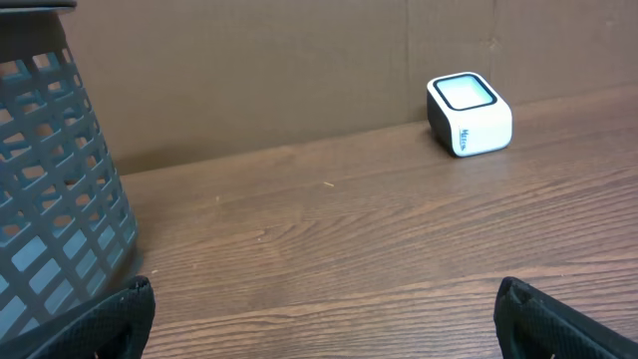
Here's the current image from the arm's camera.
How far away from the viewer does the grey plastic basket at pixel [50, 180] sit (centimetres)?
26.0 centimetres
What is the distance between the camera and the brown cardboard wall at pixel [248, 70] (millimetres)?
587 millimetres
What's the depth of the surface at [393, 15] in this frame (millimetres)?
540 millimetres
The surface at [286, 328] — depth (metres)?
0.280 metres
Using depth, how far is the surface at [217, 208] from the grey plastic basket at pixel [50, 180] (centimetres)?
22.6 centimetres
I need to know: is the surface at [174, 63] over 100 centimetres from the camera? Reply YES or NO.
NO
